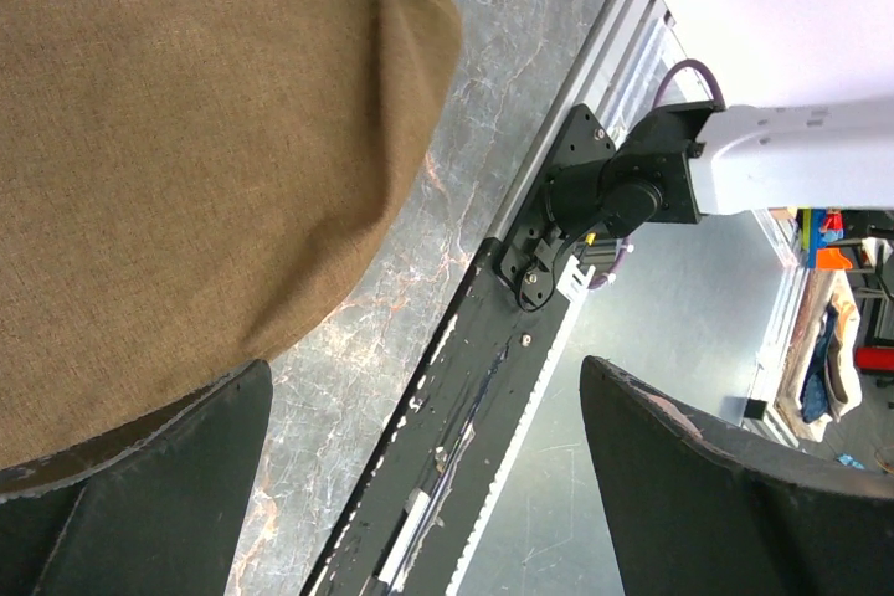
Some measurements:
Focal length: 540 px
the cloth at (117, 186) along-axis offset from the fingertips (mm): 153
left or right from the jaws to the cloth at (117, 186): left
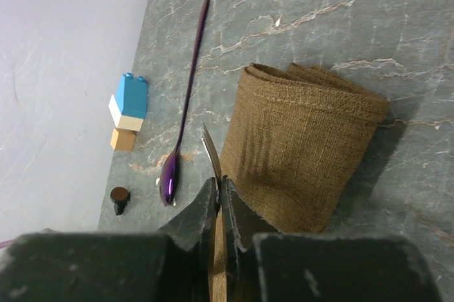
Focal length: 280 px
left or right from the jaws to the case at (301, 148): right
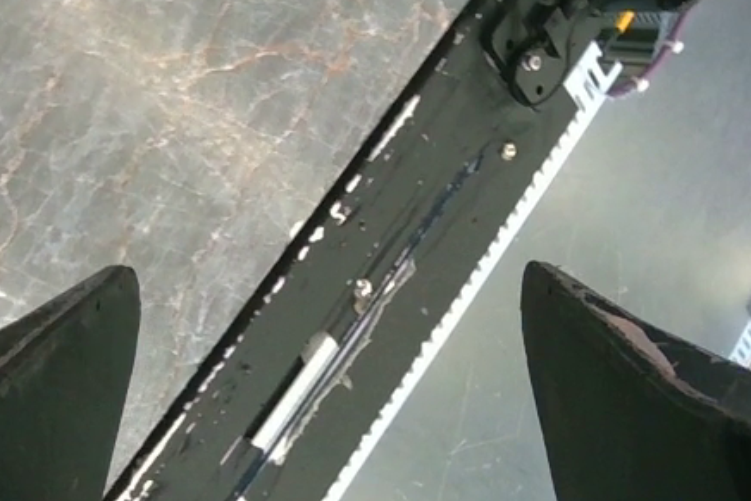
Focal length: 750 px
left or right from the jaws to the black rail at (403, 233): right
